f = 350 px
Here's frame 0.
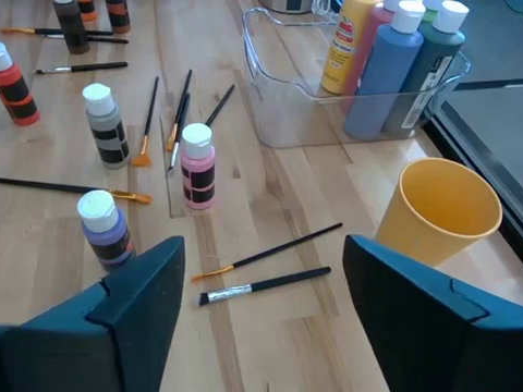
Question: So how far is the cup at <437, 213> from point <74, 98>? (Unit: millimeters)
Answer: The distance is about 471 mm.

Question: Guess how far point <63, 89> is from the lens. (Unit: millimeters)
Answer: It's roughly 483 mm from the lens.

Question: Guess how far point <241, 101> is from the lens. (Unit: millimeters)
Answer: Maybe 507 mm.

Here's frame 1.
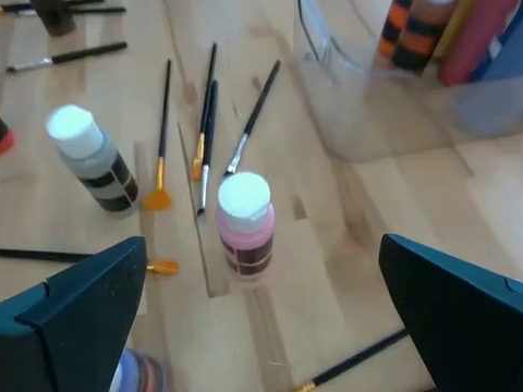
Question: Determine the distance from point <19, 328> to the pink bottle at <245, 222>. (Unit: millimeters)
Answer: Estimated: 128 mm.

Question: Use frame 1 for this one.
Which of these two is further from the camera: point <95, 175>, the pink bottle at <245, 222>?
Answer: Farther: point <95, 175>

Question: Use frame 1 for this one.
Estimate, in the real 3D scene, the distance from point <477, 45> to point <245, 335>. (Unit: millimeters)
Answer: Close to 295 mm.

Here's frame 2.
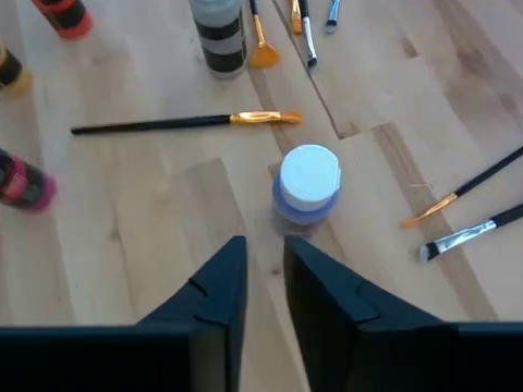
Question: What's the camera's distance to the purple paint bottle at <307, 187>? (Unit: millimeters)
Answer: That's 155 mm.

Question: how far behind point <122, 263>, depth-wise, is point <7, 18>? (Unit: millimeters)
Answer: 64 mm.

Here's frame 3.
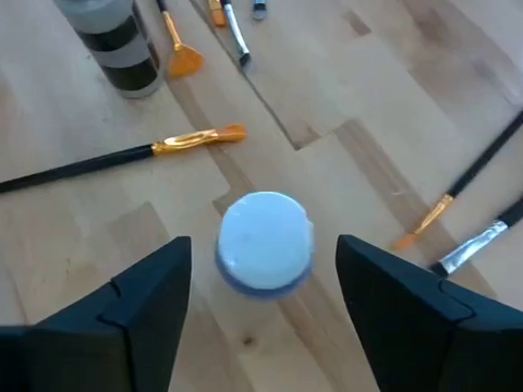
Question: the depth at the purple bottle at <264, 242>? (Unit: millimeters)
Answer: That's 95 mm.

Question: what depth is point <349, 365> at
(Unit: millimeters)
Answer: The depth is 179 mm.

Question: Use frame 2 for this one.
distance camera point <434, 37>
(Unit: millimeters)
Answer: It's roughly 289 mm from the lens.

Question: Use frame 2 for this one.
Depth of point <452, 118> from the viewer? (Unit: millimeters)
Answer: 269 mm, roughly.

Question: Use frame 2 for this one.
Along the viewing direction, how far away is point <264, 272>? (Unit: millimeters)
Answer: That's 243 mm.

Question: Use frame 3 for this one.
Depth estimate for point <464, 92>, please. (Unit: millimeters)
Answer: Estimated at 220 mm.

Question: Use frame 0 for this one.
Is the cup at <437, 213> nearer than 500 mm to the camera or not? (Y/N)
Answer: Y

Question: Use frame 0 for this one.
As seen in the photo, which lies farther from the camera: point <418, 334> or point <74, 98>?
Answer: I think point <74, 98>.

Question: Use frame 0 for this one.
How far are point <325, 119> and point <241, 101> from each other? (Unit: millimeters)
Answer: About 139 mm apart.

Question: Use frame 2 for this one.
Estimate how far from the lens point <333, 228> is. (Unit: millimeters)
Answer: It's 249 mm away.

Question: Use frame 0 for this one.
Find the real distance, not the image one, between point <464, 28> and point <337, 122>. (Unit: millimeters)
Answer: Close to 2811 mm.

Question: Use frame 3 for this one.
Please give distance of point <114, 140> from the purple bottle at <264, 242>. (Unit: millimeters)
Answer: Just about 152 mm.

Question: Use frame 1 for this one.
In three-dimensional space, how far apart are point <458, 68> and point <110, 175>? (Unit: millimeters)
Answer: approx 313 mm

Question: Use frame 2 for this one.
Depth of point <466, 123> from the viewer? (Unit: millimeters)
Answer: 268 mm or so.

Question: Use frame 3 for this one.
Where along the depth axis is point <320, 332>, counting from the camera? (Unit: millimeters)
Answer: Somewhere near 183 mm.

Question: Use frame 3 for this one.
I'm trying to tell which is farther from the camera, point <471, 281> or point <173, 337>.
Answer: Point <471, 281> is further.

